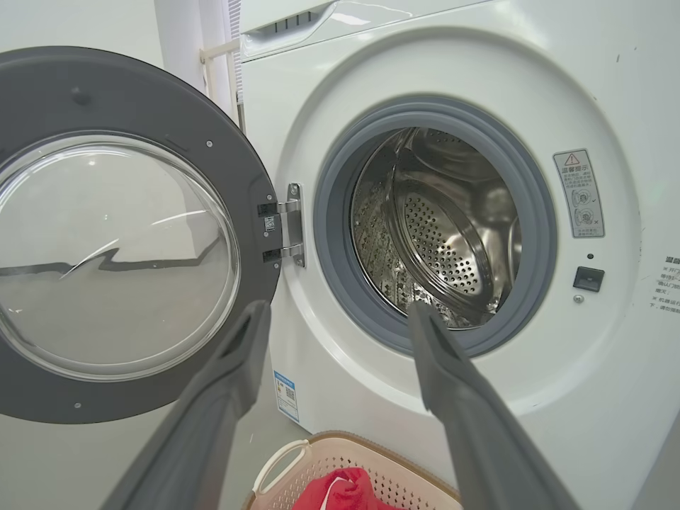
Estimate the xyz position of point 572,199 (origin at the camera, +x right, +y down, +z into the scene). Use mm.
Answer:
(219, -52, 336)

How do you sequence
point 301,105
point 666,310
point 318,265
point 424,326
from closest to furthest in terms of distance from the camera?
point 424,326, point 666,310, point 301,105, point 318,265

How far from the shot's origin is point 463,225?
0.793 m

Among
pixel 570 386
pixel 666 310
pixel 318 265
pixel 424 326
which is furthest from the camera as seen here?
pixel 318 265

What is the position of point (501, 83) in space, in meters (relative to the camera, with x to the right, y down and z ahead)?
(0.156, -0.165, 0.351)

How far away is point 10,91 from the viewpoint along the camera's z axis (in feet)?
1.121

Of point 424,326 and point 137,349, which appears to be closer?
point 424,326

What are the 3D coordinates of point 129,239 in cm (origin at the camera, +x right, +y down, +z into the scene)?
(-25.4, -1.8, 41.4)

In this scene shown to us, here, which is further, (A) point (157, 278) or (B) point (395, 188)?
(B) point (395, 188)

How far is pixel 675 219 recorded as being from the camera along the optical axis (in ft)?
0.908

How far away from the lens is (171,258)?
0.451m

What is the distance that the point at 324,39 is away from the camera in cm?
45.7

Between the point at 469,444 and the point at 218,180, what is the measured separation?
480mm

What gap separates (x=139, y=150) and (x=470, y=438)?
467mm

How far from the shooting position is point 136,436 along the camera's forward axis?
731 millimetres

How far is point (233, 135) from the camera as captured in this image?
485 mm

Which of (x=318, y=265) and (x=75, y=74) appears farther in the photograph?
(x=318, y=265)

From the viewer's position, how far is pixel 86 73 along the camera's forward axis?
37.7cm

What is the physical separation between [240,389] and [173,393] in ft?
1.673

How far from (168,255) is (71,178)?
134 millimetres

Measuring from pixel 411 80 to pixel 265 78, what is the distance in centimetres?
24.0

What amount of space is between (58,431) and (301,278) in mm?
704

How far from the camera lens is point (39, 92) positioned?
0.355 meters
